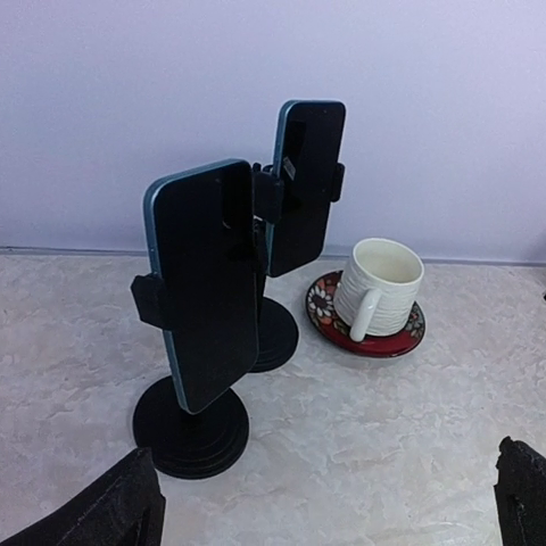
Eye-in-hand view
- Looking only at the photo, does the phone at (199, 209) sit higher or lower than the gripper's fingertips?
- Higher.
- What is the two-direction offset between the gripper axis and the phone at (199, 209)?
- 6.1 centimetres left; 3.2 centimetres up.
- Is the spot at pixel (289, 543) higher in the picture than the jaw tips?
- No.
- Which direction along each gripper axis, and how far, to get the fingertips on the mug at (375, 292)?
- 5.9 centimetres right; 12.6 centimetres down; 32.4 centimetres forward.
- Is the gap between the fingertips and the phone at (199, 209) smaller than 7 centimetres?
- No.
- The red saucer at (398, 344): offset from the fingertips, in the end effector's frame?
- 9.3 centimetres right; 20.1 centimetres down; 33.1 centimetres forward.
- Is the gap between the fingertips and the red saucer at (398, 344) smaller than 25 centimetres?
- No.
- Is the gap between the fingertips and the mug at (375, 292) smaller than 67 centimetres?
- Yes.
